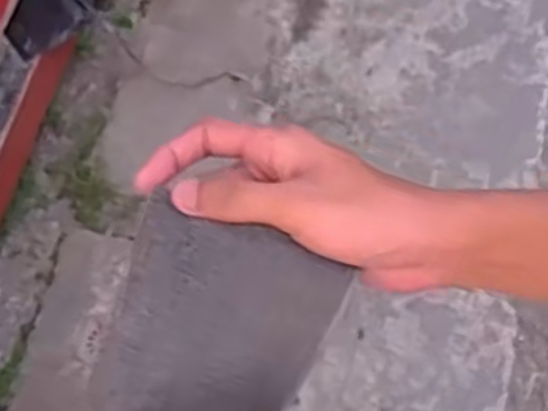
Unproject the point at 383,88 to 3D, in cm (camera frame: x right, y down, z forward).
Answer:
(25.1, -26.6, 186.4)

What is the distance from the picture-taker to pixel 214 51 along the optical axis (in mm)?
1976

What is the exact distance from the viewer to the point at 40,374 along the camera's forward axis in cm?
164.7

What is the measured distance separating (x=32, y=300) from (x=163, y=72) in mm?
577

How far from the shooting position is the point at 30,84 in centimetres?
175.1

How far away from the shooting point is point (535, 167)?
1.745 m

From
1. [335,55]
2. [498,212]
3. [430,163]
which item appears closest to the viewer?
[498,212]

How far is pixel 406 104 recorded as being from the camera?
6.044 ft

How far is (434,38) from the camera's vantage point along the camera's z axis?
6.266ft

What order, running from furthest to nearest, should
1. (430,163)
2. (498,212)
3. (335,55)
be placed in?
(335,55) → (430,163) → (498,212)

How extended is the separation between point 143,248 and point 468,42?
161.8cm

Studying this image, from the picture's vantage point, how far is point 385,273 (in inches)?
16.16

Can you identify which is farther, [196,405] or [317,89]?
[317,89]

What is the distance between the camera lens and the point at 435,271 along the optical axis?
16.10 inches

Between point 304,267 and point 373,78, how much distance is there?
5.013ft

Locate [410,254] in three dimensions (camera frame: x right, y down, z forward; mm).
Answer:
(68, 24, 399)

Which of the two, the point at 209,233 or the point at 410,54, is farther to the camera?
the point at 410,54

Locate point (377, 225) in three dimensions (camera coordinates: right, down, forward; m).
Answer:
(0.051, 0.010, 0.393)

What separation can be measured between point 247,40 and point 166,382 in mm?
1666

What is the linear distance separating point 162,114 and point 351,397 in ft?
2.526

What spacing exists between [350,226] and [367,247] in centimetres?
1.4

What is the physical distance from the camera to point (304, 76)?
1.934 m

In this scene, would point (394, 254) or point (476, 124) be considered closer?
point (394, 254)
